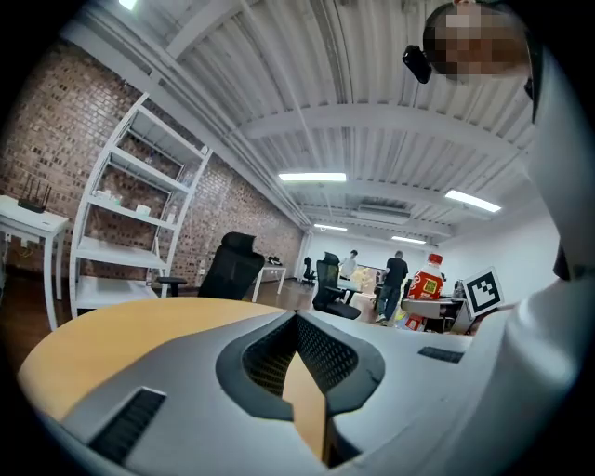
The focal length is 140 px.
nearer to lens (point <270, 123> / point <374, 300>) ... point <270, 123>
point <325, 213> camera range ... 4.40 metres
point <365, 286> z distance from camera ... 4.90 metres
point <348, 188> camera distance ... 2.69 metres
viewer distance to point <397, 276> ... 2.58 metres
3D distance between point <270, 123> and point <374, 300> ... 5.37 metres
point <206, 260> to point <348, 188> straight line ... 3.00 metres
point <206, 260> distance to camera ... 2.17 metres
